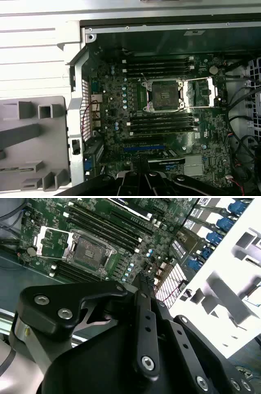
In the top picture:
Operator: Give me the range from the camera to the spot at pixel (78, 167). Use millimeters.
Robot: 209 millimeters
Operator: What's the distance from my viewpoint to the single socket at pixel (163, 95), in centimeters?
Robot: 36.2 centimeters
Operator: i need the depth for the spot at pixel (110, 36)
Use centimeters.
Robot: 23.4 centimeters
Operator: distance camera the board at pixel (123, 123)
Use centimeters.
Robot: 36.0 centimeters
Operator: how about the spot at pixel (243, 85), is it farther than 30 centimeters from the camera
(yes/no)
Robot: Yes
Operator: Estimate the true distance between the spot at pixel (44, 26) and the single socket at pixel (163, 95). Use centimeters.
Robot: 32.6 centimeters
